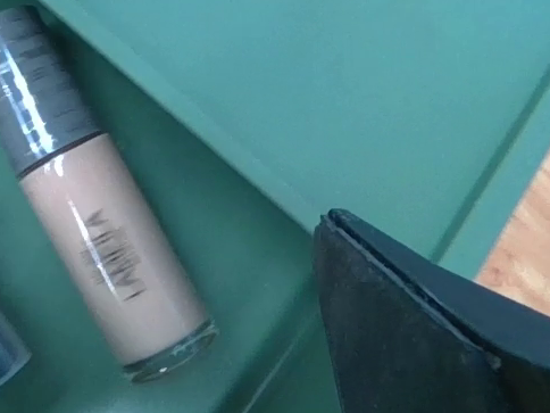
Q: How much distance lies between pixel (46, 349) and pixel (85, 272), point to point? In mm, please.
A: My estimate is 36mm.
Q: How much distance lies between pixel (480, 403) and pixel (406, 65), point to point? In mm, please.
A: My estimate is 139mm.
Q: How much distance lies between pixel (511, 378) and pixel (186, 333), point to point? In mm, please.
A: My estimate is 152mm.
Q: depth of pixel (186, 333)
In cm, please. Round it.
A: Looks like 22cm.
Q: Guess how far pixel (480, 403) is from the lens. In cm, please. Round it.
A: I'd estimate 9cm.
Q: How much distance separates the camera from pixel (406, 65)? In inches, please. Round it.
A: 8in or so.
